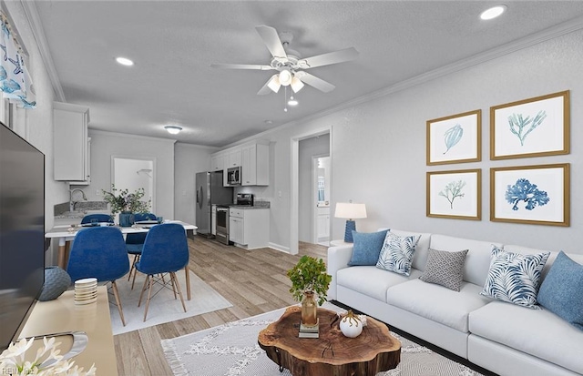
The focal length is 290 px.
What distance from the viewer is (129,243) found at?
398 cm

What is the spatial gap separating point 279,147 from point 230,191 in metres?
2.32

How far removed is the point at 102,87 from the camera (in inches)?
152

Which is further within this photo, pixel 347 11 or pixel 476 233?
pixel 476 233

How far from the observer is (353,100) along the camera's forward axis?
4281 millimetres

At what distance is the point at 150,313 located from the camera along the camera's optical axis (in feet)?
9.80

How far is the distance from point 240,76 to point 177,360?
2.92m

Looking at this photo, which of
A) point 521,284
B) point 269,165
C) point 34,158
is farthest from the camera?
point 269,165

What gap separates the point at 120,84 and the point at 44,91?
0.83 meters

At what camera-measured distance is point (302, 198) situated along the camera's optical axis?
704cm

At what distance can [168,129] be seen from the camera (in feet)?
19.6

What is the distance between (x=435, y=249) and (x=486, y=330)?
924 millimetres

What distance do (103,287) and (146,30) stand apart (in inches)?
82.4

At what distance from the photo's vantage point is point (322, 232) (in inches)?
289

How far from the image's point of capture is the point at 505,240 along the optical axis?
2764mm

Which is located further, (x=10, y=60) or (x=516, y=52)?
(x=516, y=52)

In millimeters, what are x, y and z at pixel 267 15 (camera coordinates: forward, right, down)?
(2264, -189, -1346)

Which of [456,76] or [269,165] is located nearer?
[456,76]

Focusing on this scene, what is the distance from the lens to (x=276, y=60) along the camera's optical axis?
2.49m

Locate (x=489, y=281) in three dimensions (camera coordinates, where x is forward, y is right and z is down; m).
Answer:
(2.26, 1.55, 0.73)

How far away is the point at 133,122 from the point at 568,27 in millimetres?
6338

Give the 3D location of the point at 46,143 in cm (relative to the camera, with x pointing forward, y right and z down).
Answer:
(322, -273, -50)

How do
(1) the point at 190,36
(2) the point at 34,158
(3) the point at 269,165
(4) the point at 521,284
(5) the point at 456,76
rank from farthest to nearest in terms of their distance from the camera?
(3) the point at 269,165
(5) the point at 456,76
(1) the point at 190,36
(4) the point at 521,284
(2) the point at 34,158
